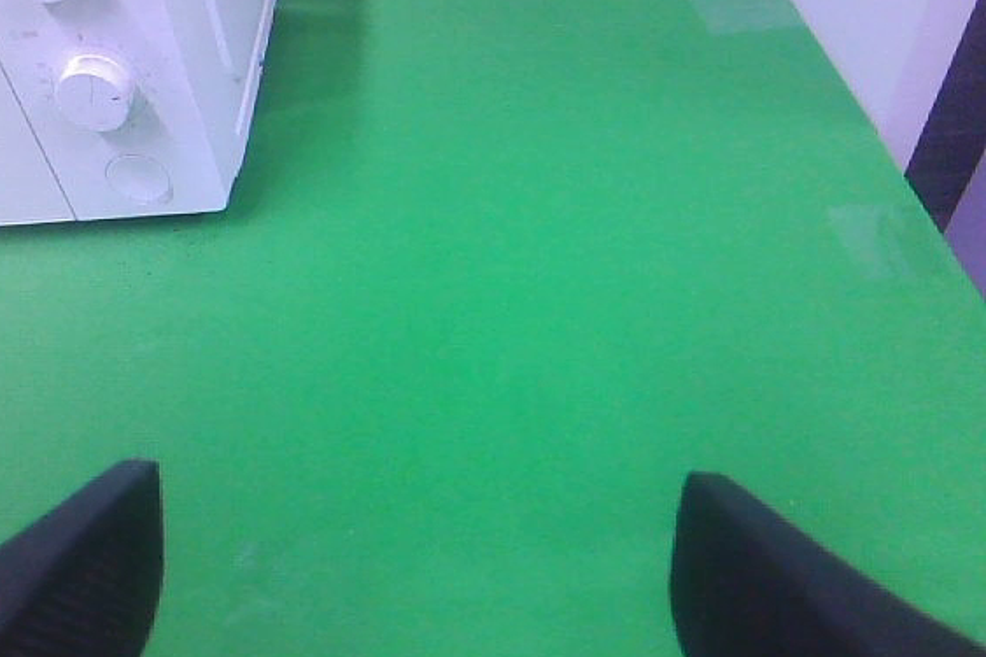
Q1. Is the microwave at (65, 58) at a distance of less than 74 cm from the tips of the gripper fingers? (Y/N)
A1. Y.

